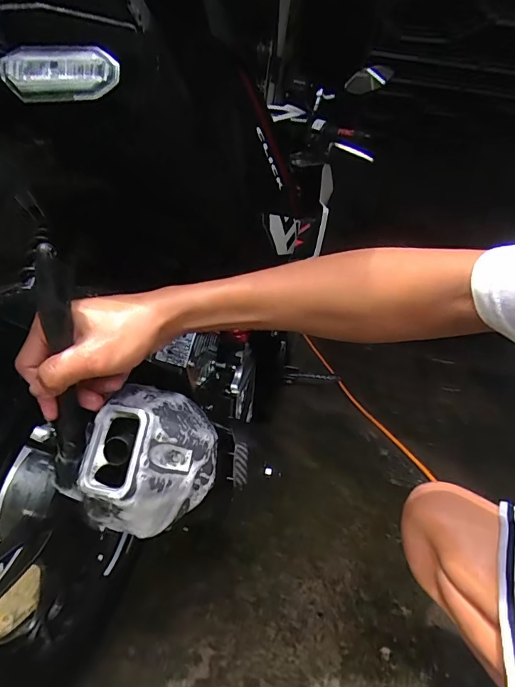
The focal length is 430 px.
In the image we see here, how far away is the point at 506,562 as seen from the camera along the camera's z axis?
443mm

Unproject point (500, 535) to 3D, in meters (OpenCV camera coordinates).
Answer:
(0.267, 0.211, 0.468)

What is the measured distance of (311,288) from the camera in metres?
0.331

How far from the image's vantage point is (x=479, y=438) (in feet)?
5.509

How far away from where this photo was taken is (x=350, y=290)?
1.072ft

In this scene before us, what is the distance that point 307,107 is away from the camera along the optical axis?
1201 mm

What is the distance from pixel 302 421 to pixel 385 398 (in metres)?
0.622

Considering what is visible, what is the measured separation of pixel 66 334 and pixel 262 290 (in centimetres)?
14.8

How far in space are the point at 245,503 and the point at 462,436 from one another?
1063 millimetres

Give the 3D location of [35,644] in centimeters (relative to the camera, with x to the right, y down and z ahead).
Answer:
(-26.7, 36.2, 51.3)

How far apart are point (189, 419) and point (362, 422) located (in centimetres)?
130.3

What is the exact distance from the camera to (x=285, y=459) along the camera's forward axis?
1314 mm

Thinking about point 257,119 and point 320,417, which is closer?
point 257,119

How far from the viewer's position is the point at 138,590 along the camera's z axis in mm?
739

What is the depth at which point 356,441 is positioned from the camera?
1531 millimetres

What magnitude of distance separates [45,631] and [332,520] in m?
0.695

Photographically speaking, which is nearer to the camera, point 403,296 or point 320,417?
point 403,296

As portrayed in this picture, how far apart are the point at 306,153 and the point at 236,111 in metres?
0.783

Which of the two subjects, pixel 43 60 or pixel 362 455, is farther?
pixel 362 455

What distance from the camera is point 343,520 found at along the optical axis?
1061mm

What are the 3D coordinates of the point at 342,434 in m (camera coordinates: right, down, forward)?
(0.306, 0.329, 1.536)

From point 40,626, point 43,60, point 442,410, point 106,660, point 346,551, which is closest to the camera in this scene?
point 43,60

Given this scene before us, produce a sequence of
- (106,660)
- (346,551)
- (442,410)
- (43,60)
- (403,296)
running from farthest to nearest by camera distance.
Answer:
(442,410) → (346,551) → (106,660) → (403,296) → (43,60)
